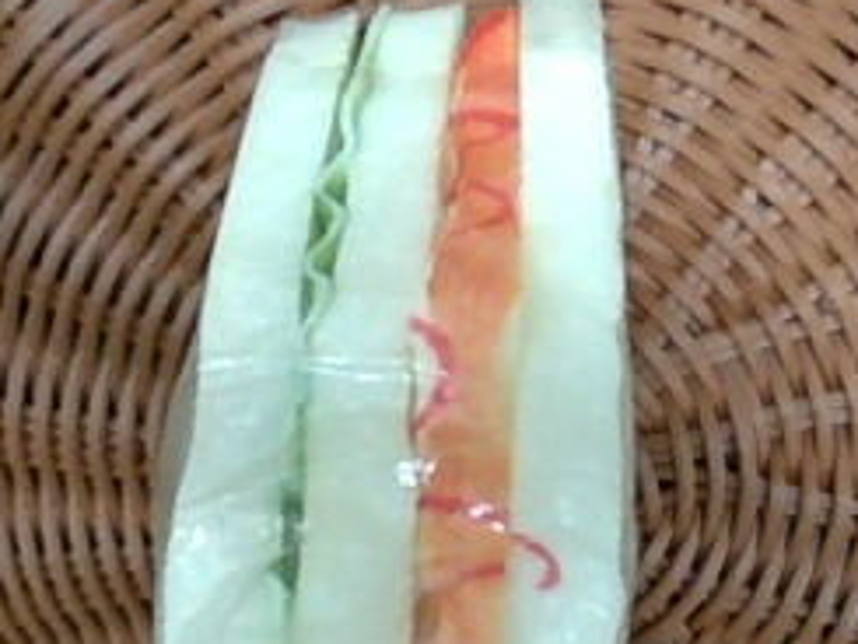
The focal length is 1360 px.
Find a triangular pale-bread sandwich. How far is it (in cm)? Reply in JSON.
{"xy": [397, 607], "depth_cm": 14.0}
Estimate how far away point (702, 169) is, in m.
0.215
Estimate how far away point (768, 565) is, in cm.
22.8
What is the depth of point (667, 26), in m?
0.211
